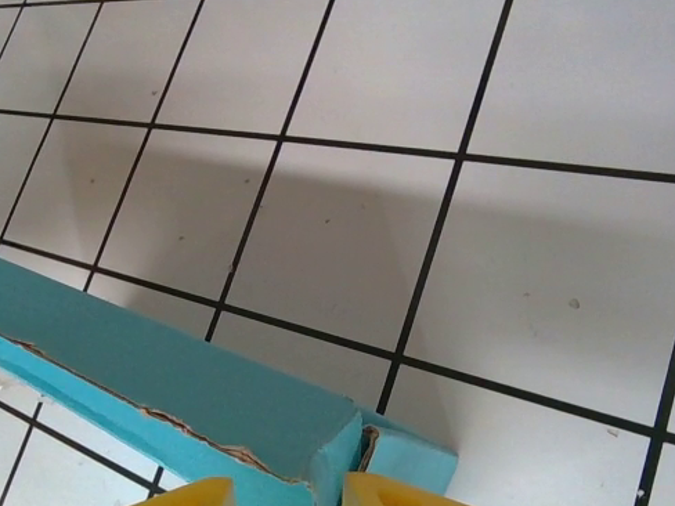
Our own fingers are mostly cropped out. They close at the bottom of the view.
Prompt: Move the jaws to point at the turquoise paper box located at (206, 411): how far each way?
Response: 0.7 inches to the left and 0.0 inches up

